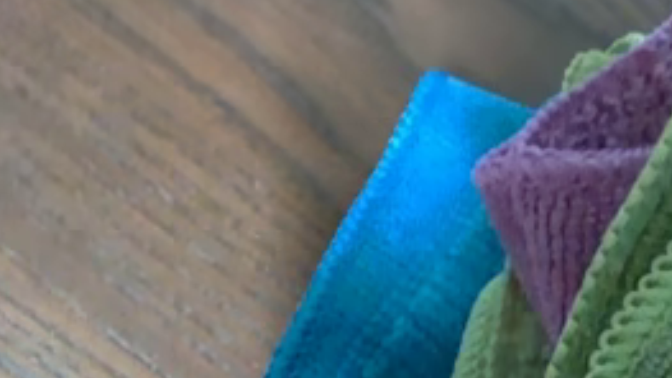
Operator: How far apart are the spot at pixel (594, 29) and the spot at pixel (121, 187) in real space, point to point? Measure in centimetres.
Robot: 12.9cm.
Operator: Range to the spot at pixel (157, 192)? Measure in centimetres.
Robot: 19.1cm.
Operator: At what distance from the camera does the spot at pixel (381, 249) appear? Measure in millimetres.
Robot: 154mm.
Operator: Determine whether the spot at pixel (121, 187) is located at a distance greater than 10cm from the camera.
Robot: Yes.
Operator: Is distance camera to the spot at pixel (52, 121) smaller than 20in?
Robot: Yes.
